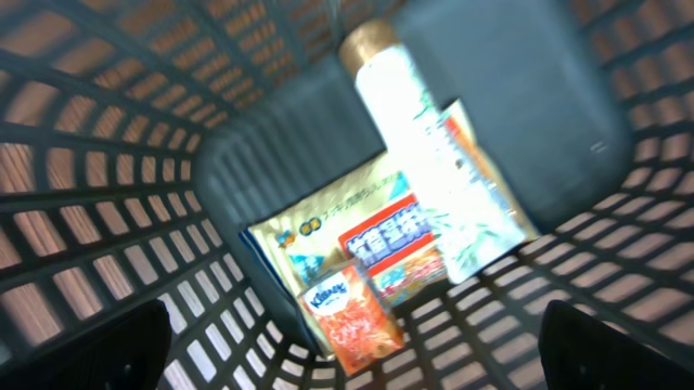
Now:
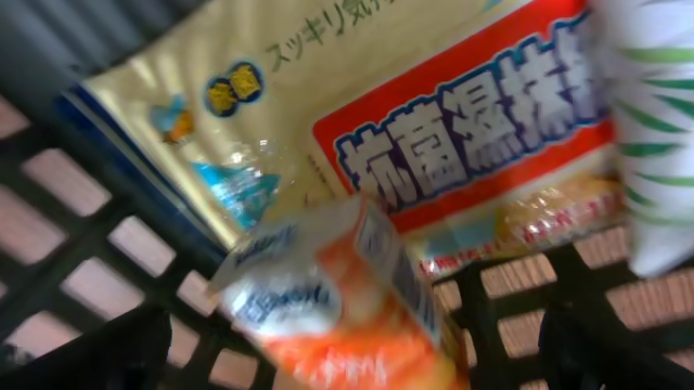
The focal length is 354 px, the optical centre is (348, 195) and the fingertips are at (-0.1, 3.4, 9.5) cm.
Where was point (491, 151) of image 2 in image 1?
[398, 242]
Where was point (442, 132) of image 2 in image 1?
[380, 237]
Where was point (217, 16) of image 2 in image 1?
[304, 204]
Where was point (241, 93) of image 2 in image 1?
[313, 227]
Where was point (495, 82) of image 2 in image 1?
[394, 221]
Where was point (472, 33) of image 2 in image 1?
[386, 206]
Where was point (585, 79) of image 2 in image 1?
[422, 219]
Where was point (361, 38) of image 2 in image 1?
[353, 209]
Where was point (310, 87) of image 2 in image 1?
[337, 224]
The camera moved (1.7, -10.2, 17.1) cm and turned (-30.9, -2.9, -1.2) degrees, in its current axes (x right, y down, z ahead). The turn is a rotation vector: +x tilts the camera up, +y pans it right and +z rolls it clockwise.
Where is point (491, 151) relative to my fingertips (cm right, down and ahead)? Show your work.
In image 1: (398, 242)
Lens distortion: small
Without the rotation = (398, 242) rotated by (30.9, 2.9, 1.2) degrees = (423, 43)
Disparity in y = 43 − 151 = -108 px
Pixels from centre = 43 − 195 = -152 px
Depth = (focal length × move down − pixels from centre × move ahead) ÷ disparity = (354 × (-10.2) − (-152) × 17.1) ÷ (-108) = (-3610.8 − (-2599.2)) ÷ (-108) = -1011.6 ÷ (-108) = 9.4 cm
Right of the camera = (x − centre x) × depth ÷ focal length = (491 − 348) × 9.4 ÷ 354 = 3.8 cm
Down from the camera = (y − centre y) × depth ÷ focal length = (151 − 195) × 9.4 ÷ 354 = -1.2 cm
Offset = (right, down, depth) − fingertips = (3.8, -1.2, 9.4) − (-0.1, 3.4, 9.5) = (3.9, -4.6, -0.1) cm
If I closed now, would that point be between the fingertips? no
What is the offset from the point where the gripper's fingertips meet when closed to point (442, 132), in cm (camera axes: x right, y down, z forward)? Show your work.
In image 1: (380, 237)
Lens distortion: small
Without the rotation = (380, 237) rotated by (30.9, 2.9, 1.2) degrees = (403, 37)
Disparity in y = 37 − 132 = -95 px
Pixels from centre = 37 − 195 = -158 px
Depth = (focal length × move down − pixels from centre × move ahead) ÷ disparity = (354 × (-10.2) − (-158) × 17.1) ÷ (-95) = (-3610.8 − (-2701.8)) ÷ (-95) = -909 ÷ (-95) = 9.6 cm
Right of the camera = (x − centre x) × depth ÷ focal length = (442 − 348) × 9.6 ÷ 354 = 2.5 cm
Down from the camera = (y − centre y) × depth ÷ focal length = (132 − 195) × 9.6 ÷ 354 = -1.7 cm
Offset = (right, down, depth) − fingertips = (2.5, -1.7, 9.6) − (-0.1, 3.4, 9.5) = (2.6, -5.1, 0.1) cm
If I closed now, would that point be between the fingertips? no
